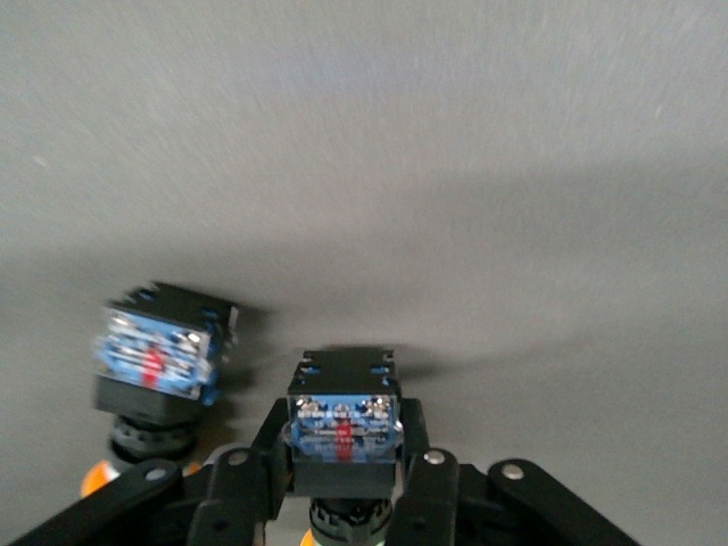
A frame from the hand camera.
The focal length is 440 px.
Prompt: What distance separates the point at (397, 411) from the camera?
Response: 13.5 cm

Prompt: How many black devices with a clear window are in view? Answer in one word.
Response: Two

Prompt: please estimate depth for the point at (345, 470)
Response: 13.3 cm

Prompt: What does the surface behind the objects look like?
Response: It is a plain, smooth grey surface with soft shadows on it.

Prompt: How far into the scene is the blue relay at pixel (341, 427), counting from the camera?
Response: 13.2 cm

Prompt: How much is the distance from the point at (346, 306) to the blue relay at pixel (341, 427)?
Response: 4.5 cm

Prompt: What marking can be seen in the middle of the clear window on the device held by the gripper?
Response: There is a red vertical mark against the blue.

